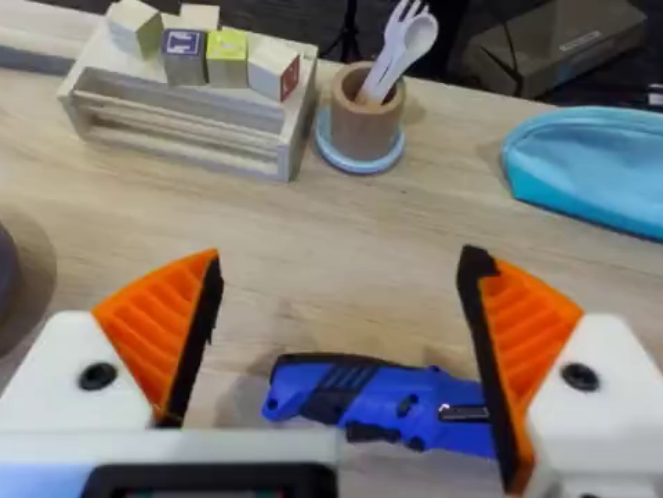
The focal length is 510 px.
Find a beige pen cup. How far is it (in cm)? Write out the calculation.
Pixel: (363, 123)
Endpoints: (332, 109), (401, 112)
Apparent size = sqrt((401 - 332)^2 + (112 - 109)^2) = 69 px
Actual size ≈ 5.4 cm
Depth = focal length * actual size / apparent size = 510 * 5.4 / 69 = 39.9 cm
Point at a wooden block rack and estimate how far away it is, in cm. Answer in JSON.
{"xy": [221, 129], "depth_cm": 41.0}
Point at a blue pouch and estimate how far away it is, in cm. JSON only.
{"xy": [651, 173], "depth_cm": 39.4}
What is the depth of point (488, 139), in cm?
47.1
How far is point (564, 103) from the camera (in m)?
1.719
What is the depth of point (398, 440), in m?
0.311
